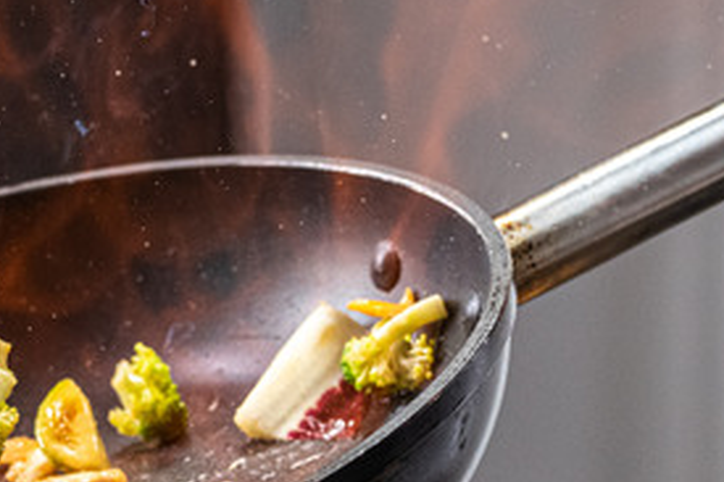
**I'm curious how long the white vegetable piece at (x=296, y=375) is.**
around 41 mm

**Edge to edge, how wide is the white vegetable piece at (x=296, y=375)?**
around 16 mm

